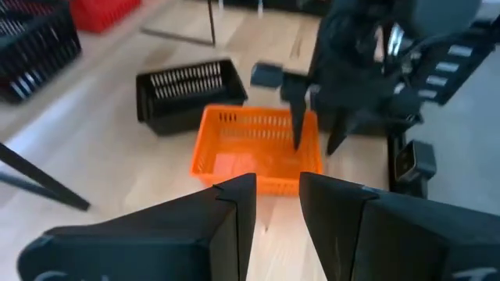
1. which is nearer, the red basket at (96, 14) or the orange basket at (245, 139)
Closer: the red basket
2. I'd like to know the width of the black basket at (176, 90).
I'd put it at 6.1 inches.
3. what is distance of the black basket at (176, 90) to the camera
Maybe 16.8 inches.
